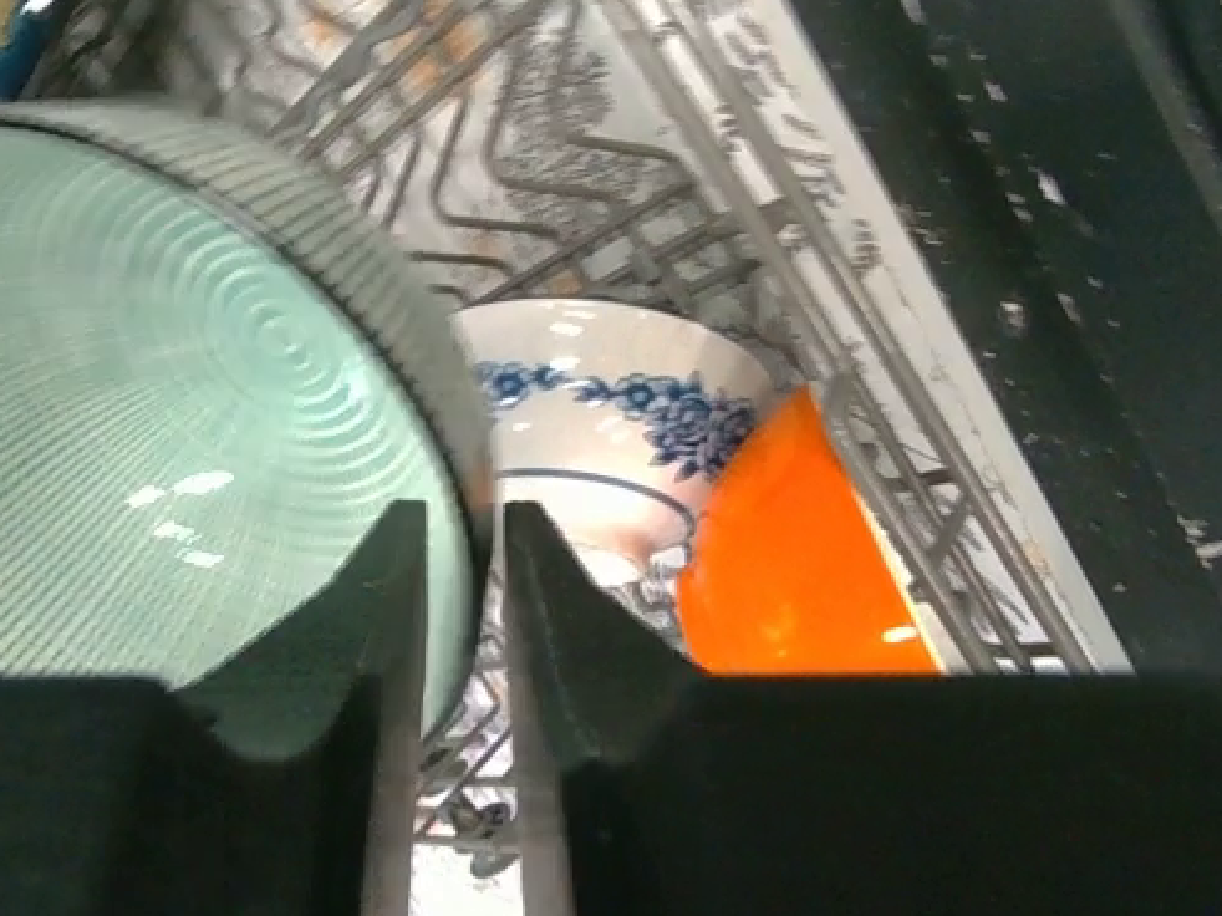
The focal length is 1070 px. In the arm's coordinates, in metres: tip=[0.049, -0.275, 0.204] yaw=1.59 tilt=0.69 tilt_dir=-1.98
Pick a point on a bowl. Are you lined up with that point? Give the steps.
Bowl: pixel (125, 441)
Going straight down, the gripper lands at: (927, 110)
Offset right in the image: about -0.071 m
Offset up in the image: about -0.018 m
Image right, in the arm's axes = (cos(yaw), sin(yaw)) = (cos(1.59), sin(1.59)) = (-0.019, 1.000)
Image up, in the arm's axes = (-sin(yaw), cos(yaw)) = (-1.000, -0.019)
Move = offset right * image right + offset up * image up = -0.071 * (-0.019, 1.000) + (-0.018) * (-1.000, -0.019) = (0.019, -0.071) m
Target = tip + move = (0.049, -0.275) + (0.019, -0.071) = (0.068, -0.346) m
Length of the move = sqrt(0.019^2 + (-0.071)^2) = 0.073 m
Lined up (within 0.02 m)? 0.073 >= 0.02, so no
